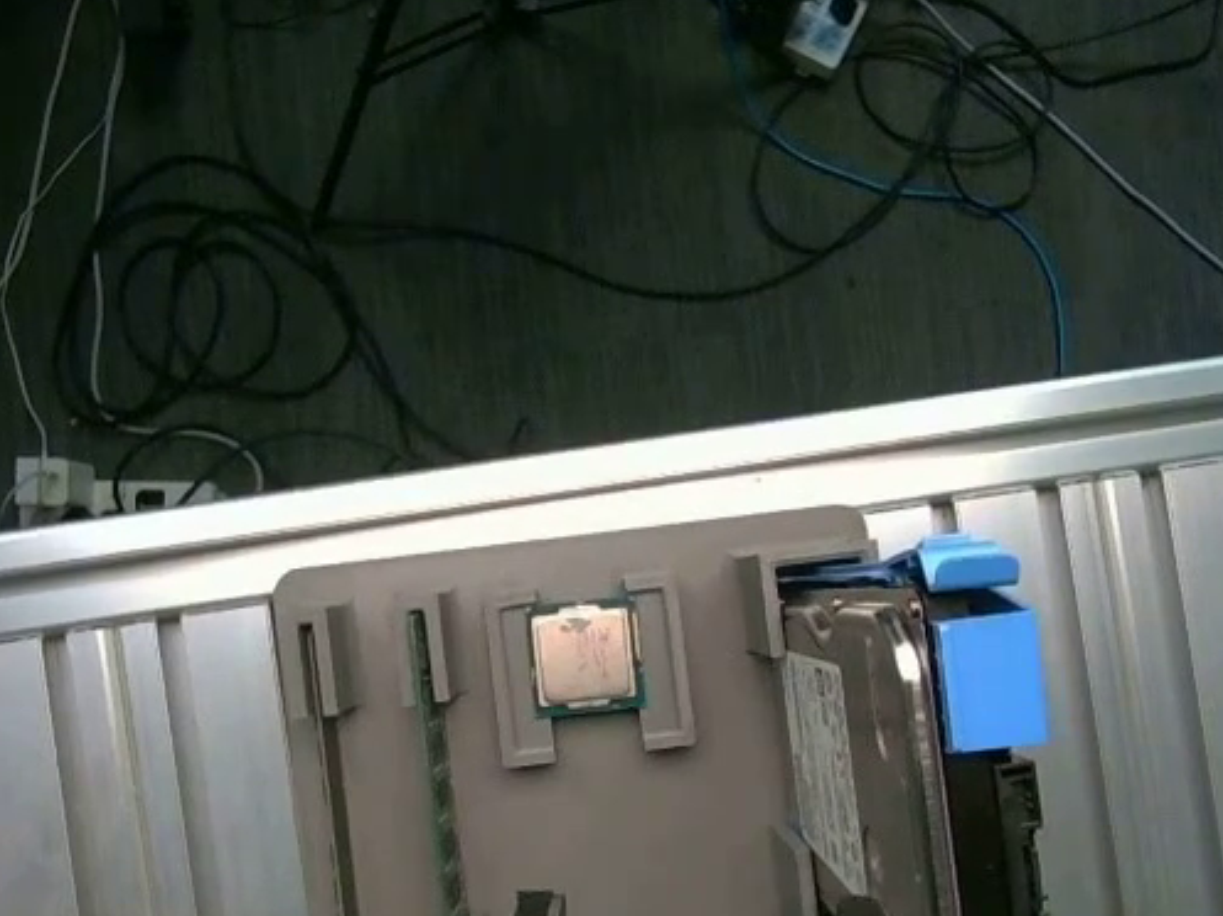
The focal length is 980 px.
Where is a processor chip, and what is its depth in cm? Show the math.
Location: (586, 641)
Edge pixels: (580, 605), (590, 710)
Size in pixels = √((590 − 580)² + (710 − 605)²) = 105 px
Physical size ≈ 3.5 cm
Depth = focal length × physical size / size in pixels = 980 × 3.5 / 105 = 32.7 cm
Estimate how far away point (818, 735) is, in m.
0.275
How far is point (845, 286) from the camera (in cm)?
119.2
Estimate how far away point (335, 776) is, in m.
0.326
